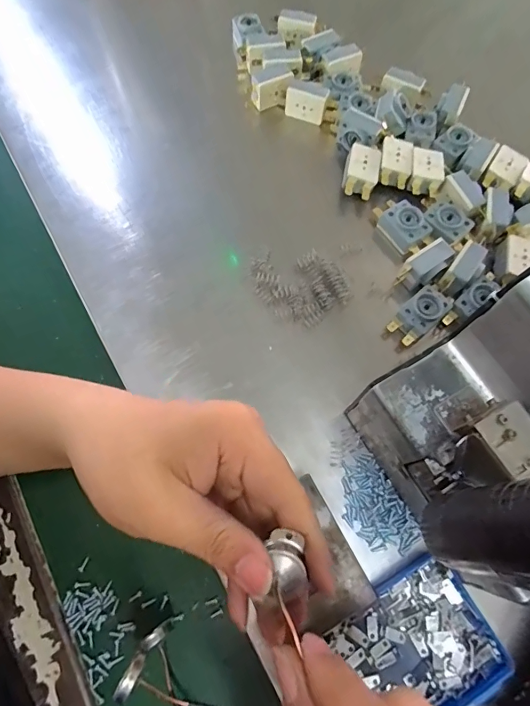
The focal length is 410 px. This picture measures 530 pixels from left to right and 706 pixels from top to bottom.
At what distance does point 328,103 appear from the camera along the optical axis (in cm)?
38.1

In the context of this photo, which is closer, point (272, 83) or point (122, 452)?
point (122, 452)

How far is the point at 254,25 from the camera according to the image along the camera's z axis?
0.427 meters

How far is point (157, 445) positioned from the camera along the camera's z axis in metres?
0.185

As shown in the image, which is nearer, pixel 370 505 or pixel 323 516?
pixel 323 516

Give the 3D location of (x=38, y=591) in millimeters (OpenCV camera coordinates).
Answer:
(-152, 160, 276)

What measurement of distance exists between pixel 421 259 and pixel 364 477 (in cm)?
17.0

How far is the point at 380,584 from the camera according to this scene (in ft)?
0.839

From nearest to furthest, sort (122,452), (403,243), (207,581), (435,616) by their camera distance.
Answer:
(122,452)
(435,616)
(207,581)
(403,243)

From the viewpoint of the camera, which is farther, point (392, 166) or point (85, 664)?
point (392, 166)

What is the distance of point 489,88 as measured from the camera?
460 millimetres

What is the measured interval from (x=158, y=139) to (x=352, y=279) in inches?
46.13

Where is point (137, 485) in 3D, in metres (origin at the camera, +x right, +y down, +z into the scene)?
(-0.056, 0.058, 0.181)

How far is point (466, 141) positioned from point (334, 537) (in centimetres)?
35.3

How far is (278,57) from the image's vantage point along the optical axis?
402mm

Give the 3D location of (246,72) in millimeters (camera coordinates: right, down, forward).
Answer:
(-20, -293, 430)

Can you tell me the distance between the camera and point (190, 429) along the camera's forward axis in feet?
0.606

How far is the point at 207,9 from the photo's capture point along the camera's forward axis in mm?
968

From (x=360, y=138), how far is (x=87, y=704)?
0.470 metres

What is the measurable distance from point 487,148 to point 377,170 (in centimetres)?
9.7

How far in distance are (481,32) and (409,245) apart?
0.321m

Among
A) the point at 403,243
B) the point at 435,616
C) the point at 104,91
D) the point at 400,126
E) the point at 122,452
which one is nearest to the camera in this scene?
the point at 122,452

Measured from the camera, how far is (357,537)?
0.268 m
